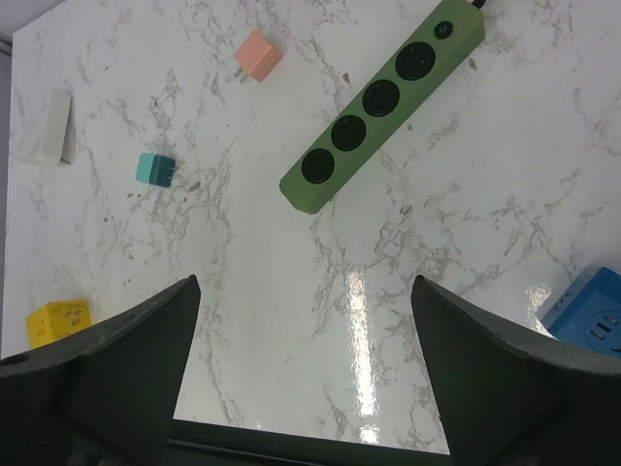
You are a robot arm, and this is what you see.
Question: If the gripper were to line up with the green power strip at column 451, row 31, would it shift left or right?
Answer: right

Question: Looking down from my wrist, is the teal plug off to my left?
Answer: yes

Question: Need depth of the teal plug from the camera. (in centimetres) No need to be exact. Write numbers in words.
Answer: fifty centimetres

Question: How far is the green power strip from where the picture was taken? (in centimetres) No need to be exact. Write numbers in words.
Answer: thirty-four centimetres

